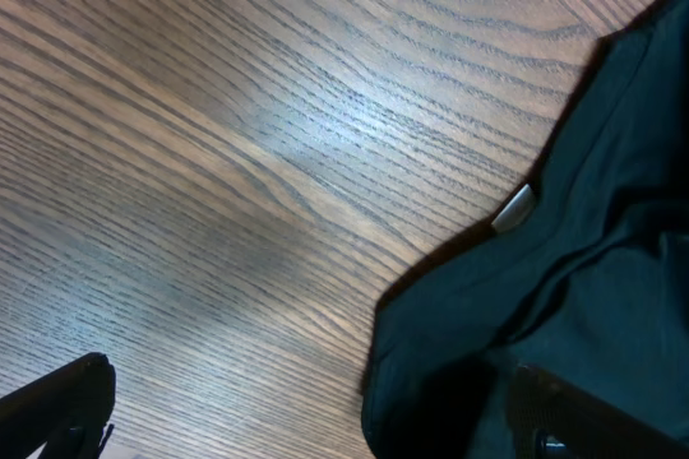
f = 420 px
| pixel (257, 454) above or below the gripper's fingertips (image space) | below |
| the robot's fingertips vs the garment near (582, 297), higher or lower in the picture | lower |
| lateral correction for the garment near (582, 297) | right |
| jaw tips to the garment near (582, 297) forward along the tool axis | 11.5 centimeters |
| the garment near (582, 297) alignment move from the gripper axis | 14.7 centimeters right and 5.9 centimeters down |
